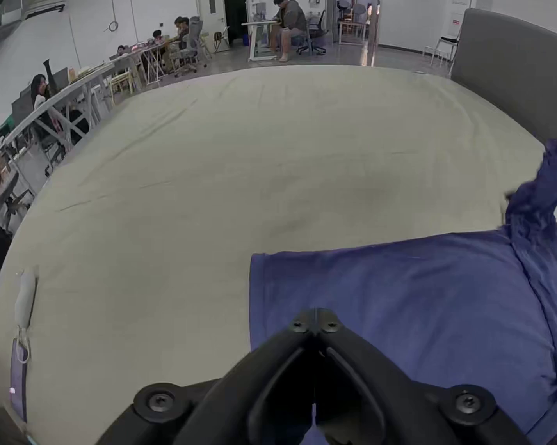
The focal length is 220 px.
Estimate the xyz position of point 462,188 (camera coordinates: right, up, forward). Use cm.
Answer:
(33.4, 6.0, 30.8)

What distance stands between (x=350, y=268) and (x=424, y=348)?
0.126 m

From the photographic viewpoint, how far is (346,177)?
0.351 meters

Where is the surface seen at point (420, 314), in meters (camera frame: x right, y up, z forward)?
(0.153, -0.105, 0.198)

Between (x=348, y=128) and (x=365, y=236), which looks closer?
(x=365, y=236)

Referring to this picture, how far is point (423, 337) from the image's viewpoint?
0.182 m

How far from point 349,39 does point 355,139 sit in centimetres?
712.4

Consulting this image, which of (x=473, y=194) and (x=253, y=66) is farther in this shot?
(x=253, y=66)

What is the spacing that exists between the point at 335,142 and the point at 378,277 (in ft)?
0.967

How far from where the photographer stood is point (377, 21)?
4.224 m

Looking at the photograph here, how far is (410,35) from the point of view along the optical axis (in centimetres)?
442.0

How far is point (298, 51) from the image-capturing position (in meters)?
3.571

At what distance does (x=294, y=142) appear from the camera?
1.424 ft

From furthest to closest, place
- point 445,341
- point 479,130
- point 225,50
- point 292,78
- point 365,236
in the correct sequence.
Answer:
point 225,50 > point 292,78 > point 479,130 > point 365,236 > point 445,341

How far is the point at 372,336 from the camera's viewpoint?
19.7cm

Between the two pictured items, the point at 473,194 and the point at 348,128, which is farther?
the point at 348,128

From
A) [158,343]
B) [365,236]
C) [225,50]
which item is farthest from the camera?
[225,50]

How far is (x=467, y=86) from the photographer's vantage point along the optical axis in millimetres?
766

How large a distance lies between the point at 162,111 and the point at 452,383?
3.203 feet

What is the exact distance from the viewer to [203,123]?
54.2 cm

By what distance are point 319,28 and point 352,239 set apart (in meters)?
4.872

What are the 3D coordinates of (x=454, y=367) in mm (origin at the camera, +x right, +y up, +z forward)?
(178, -161, 152)

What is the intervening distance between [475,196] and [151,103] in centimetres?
113.2
